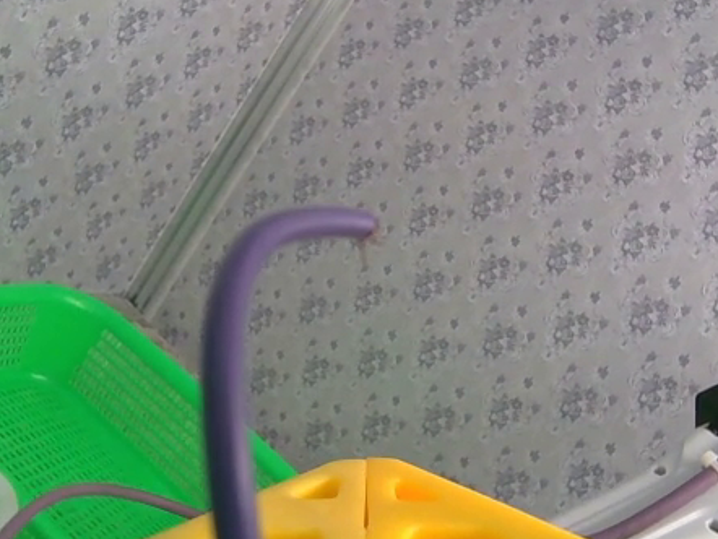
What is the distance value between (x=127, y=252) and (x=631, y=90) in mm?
721

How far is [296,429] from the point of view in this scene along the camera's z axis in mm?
901

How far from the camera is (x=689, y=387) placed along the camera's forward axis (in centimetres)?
70.9

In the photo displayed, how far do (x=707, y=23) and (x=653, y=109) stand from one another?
111 millimetres

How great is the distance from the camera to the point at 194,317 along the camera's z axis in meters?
0.99

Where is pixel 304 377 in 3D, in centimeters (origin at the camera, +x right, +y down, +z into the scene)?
(-7.7, 15.1, 90.1)

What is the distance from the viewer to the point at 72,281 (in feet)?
2.93

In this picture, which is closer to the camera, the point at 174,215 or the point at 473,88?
the point at 473,88

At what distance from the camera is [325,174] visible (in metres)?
0.91

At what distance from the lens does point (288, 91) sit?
93.5 centimetres

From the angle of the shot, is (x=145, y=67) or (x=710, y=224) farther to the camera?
(x=145, y=67)

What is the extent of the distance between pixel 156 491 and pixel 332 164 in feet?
1.60

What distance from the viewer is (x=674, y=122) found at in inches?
28.67

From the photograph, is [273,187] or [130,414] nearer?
[130,414]

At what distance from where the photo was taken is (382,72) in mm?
882

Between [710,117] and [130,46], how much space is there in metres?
0.67

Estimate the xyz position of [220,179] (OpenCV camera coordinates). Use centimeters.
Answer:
(-21.0, -13.7, 96.0)
